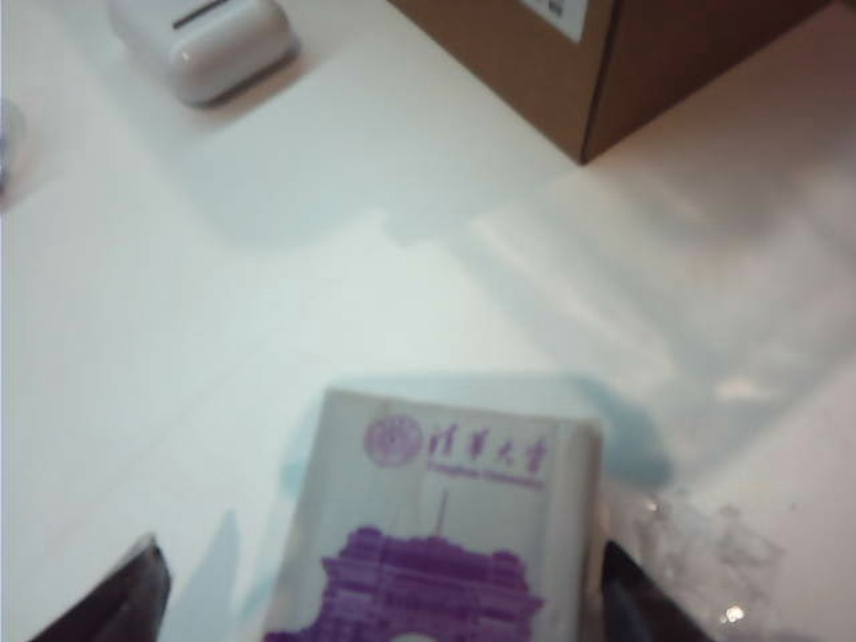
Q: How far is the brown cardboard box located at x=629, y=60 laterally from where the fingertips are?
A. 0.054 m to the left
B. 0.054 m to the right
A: B. 0.054 m to the right
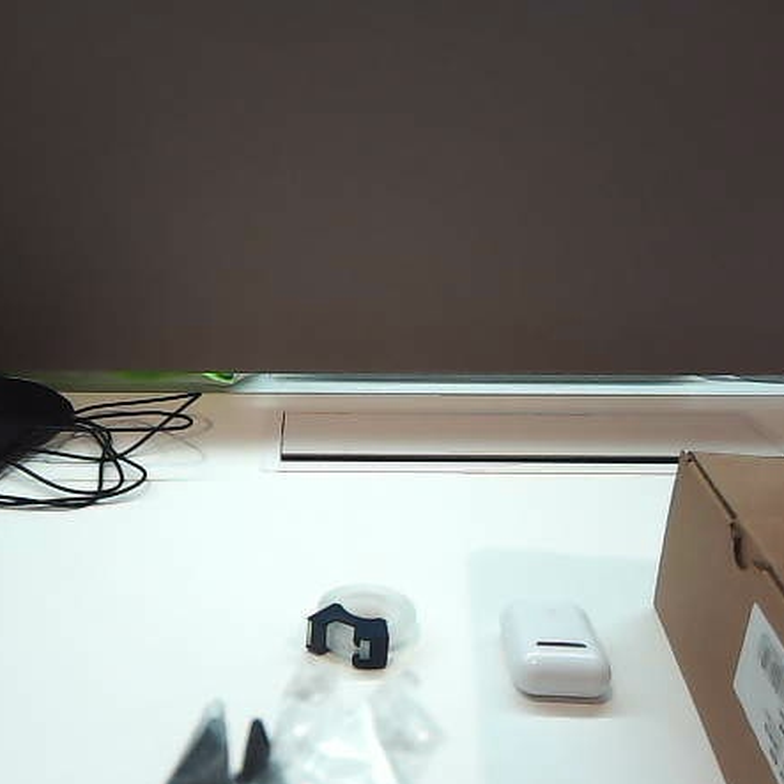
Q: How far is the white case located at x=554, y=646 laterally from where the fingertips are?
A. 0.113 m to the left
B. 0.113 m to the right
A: B. 0.113 m to the right
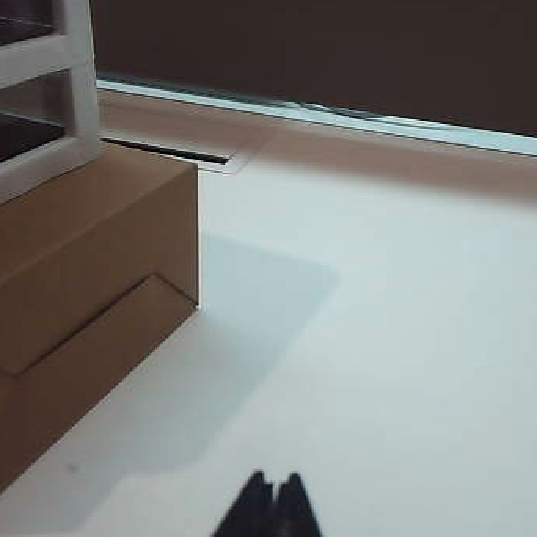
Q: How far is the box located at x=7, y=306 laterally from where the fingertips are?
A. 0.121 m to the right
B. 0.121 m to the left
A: B. 0.121 m to the left
